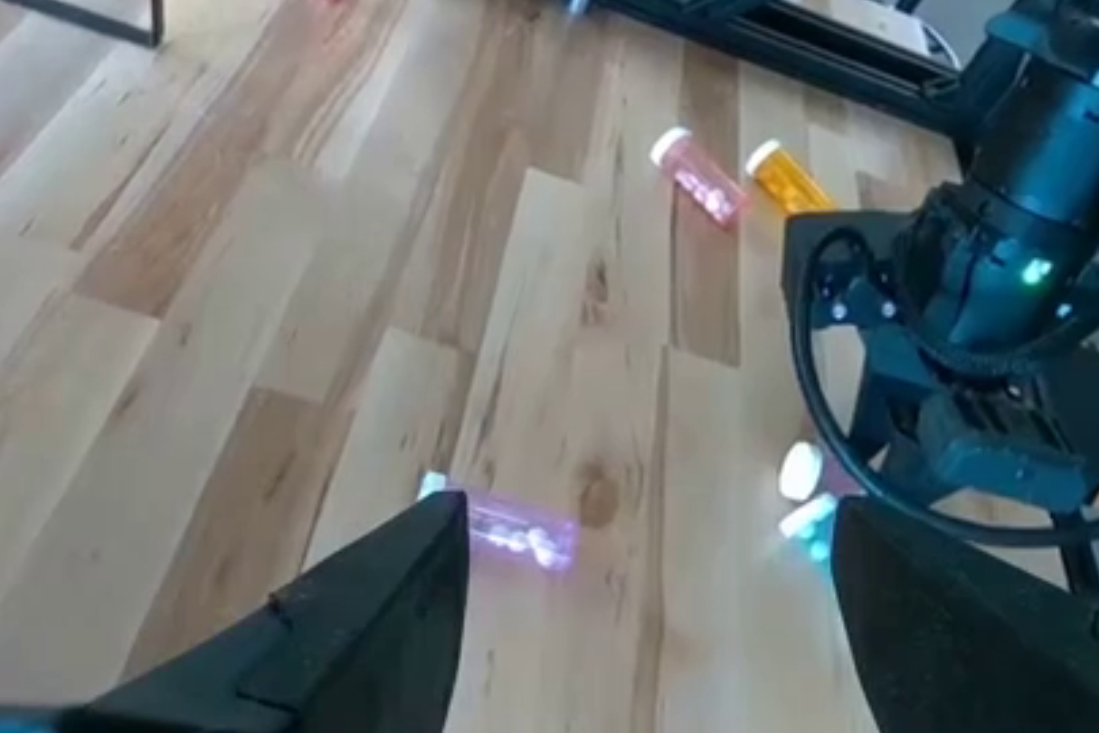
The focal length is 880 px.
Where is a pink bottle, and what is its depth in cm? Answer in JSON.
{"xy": [677, 156], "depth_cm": 51.6}
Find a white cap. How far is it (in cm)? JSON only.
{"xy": [804, 462], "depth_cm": 41.5}
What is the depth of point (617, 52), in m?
0.595
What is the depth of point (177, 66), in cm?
45.3
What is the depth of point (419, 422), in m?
0.375
